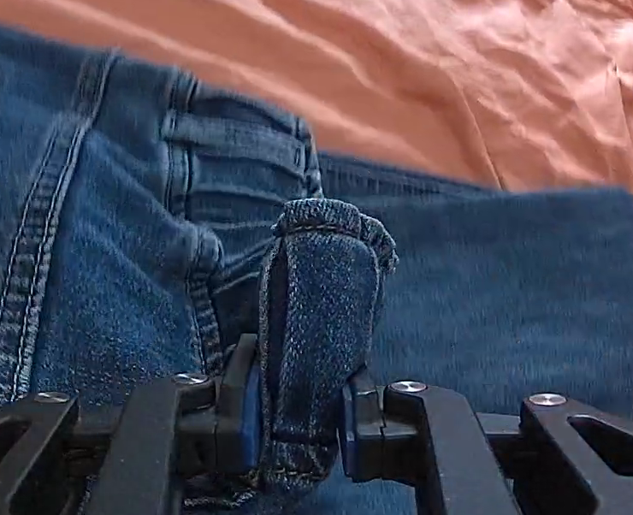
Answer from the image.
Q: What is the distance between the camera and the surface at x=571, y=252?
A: 31 centimeters.
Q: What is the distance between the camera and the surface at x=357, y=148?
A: 34 centimeters.
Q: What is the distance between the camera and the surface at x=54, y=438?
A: 8 centimeters.
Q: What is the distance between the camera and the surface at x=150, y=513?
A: 7 centimeters.
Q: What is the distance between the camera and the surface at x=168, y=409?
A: 9 centimeters.
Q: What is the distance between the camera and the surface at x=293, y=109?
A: 35 centimeters.
